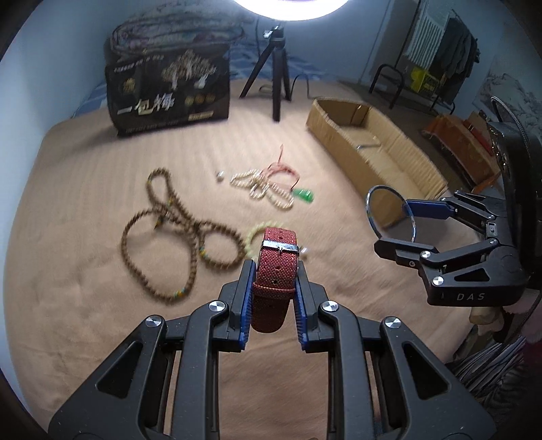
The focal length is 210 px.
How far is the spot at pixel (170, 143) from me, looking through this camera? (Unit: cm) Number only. 31.3
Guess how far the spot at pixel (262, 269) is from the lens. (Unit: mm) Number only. 98
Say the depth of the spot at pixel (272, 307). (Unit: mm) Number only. 102
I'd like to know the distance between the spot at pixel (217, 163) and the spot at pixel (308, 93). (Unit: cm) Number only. 39.2
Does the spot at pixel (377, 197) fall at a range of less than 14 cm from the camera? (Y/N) N
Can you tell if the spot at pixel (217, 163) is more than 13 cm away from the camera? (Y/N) Y
